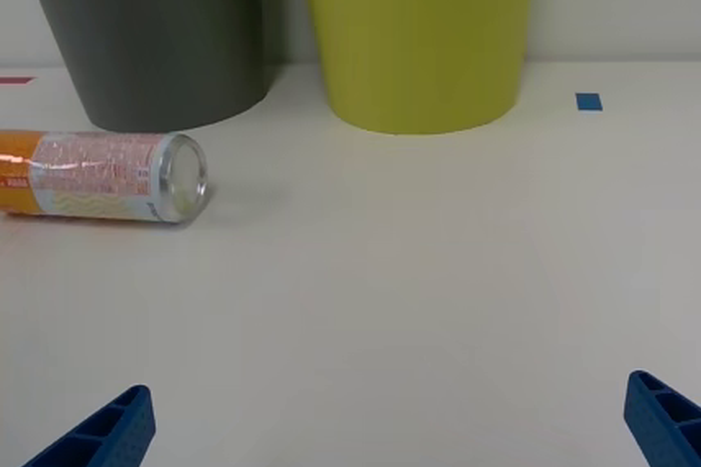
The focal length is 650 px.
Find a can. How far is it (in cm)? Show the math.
Pixel: (164, 179)
Opposite edges: (102, 217), (103, 135)
Size in the image = sqrt((103 - 102)**2 + (217 - 135)**2) = 82 px
True size ~ 4.8 cm
Depth = focal length * true size / size in the image = 650 * 4.8 / 82 = 38.0 cm
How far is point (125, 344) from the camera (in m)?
0.297
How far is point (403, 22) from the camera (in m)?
0.435
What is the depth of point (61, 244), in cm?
37.5
